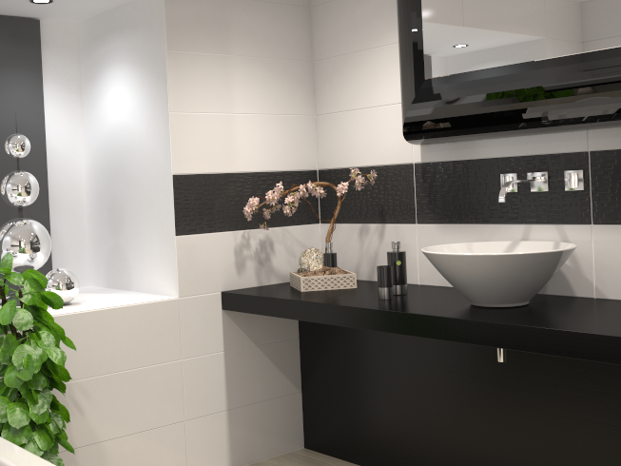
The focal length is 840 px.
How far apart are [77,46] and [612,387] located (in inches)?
119

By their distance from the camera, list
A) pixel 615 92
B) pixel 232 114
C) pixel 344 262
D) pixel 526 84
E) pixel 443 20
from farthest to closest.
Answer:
1. pixel 344 262
2. pixel 232 114
3. pixel 443 20
4. pixel 526 84
5. pixel 615 92

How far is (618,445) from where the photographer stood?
10.1 feet

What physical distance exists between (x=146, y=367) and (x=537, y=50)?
2071 mm

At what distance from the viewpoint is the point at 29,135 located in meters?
4.15

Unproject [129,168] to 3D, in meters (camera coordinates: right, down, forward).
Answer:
(-0.88, -0.31, 4.04)

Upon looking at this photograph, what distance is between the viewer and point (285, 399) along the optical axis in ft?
13.9

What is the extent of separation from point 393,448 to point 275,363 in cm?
71

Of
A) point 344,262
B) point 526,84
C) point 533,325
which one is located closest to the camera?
point 533,325

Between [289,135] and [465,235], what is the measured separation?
1.06m

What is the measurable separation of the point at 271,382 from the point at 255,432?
25 cm

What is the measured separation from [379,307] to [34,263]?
1599mm

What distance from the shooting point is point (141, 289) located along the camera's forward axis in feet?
13.2

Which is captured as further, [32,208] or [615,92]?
[32,208]

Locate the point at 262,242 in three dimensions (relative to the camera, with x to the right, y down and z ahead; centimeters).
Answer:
(-23, 4, 413)

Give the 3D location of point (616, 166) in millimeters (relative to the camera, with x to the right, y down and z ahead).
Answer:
(1124, -246, 3190)

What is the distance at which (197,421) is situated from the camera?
12.7 ft

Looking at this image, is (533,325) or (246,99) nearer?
(533,325)

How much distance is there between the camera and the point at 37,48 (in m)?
4.17

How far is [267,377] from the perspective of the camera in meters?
4.15

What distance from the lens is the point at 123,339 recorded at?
3607 millimetres

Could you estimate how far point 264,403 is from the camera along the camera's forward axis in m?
4.15

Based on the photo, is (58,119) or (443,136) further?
(58,119)
